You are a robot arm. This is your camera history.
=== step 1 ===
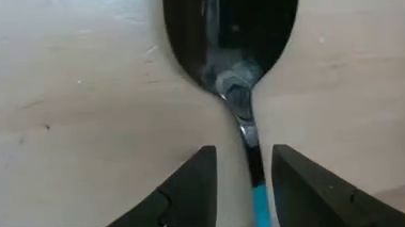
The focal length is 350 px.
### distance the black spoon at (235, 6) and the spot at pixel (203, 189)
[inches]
2.1

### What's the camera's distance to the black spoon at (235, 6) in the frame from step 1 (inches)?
3.9

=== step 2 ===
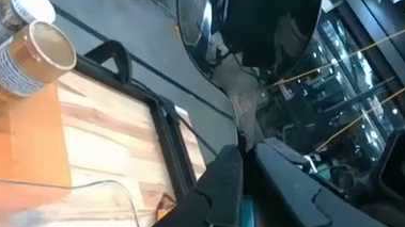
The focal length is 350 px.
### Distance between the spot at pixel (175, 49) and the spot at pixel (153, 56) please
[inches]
30.1

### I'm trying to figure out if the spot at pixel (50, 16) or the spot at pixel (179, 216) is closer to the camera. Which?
spot at pixel (179, 216)

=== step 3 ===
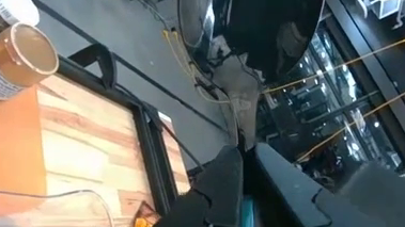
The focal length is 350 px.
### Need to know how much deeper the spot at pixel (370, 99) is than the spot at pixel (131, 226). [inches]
141.1

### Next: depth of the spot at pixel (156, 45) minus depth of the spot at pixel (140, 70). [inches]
29.6

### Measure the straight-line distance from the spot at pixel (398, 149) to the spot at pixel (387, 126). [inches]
11.6

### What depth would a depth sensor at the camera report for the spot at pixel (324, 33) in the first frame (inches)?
4.8

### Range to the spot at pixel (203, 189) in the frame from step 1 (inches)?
3.0

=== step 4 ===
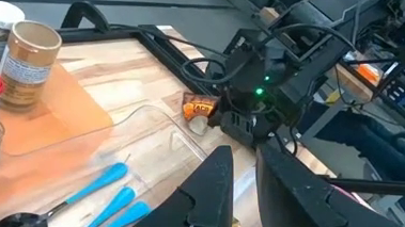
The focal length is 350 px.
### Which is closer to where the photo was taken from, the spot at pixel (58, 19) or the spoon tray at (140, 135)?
spoon tray at (140, 135)

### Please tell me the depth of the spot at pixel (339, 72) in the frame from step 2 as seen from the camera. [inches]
172.6

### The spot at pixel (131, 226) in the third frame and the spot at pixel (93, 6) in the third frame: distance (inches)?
107.6

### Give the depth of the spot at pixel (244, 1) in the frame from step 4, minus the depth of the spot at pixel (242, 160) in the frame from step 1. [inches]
188.3

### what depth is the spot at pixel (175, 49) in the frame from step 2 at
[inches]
161.1

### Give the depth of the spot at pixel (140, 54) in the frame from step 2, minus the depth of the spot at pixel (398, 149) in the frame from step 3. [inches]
-30.8

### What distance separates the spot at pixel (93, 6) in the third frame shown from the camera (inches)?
115.8

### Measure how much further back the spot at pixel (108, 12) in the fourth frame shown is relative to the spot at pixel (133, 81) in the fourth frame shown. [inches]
84.2

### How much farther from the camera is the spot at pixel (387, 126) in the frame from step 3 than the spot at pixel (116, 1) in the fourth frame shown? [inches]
37.4

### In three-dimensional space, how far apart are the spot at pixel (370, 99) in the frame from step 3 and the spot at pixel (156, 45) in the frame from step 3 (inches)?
105.2

